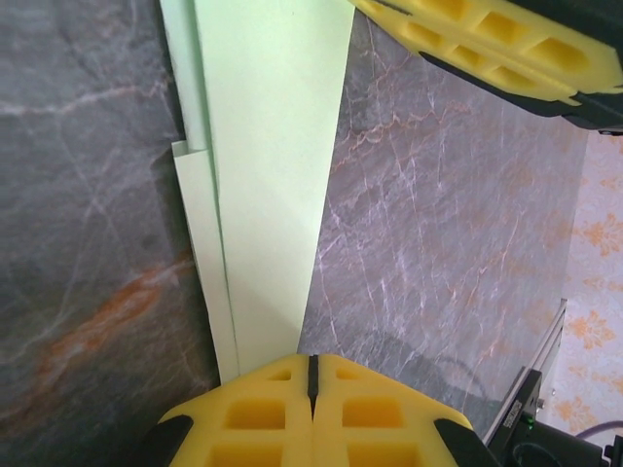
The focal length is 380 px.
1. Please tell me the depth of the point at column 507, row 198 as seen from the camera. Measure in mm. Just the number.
224
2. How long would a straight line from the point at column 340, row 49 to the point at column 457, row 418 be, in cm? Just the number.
7.9
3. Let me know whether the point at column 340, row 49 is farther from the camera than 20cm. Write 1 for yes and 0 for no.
0
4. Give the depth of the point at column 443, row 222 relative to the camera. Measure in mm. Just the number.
155
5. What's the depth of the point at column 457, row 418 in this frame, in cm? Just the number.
6.3
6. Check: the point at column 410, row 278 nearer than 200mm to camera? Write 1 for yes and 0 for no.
1
